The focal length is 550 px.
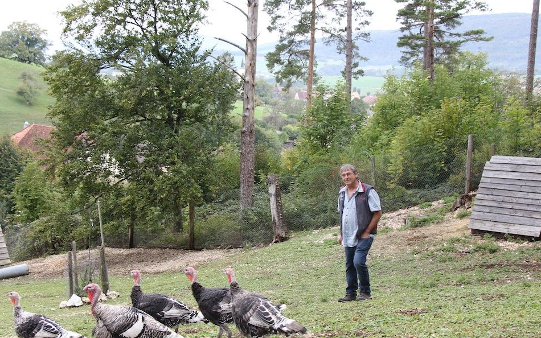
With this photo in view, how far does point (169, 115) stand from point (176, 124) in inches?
16.6

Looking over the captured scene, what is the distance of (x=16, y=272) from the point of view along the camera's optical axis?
68.2 feet

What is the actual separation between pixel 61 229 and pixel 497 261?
1583 cm

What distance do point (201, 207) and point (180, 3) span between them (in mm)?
7810

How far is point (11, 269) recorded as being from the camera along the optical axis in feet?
68.5

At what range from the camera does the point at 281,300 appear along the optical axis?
970 cm

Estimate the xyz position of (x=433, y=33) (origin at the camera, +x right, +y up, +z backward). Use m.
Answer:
(9.63, 8.03, -32.82)

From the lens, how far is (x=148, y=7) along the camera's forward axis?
786 inches

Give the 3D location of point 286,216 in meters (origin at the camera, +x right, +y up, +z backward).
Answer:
(0.59, -1.72, -19.84)

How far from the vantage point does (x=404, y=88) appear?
2889 centimetres

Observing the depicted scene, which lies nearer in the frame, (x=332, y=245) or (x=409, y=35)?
(x=332, y=245)

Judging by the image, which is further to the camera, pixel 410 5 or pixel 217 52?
pixel 410 5

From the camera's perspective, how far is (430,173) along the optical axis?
65.9 ft

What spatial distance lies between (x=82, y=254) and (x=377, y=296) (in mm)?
17807

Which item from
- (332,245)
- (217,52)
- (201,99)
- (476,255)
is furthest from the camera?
(217,52)

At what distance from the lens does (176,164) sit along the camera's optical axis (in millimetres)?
19306

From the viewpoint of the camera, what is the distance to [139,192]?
19.7 meters

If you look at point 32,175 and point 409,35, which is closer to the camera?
point 32,175

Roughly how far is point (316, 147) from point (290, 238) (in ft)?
28.2

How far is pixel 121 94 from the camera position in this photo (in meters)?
20.0

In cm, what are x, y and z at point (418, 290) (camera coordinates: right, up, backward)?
(256, -209, -941)

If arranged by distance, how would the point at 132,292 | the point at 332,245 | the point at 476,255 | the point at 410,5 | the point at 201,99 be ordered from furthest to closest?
the point at 410,5
the point at 201,99
the point at 332,245
the point at 476,255
the point at 132,292

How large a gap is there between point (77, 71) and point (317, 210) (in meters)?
9.95
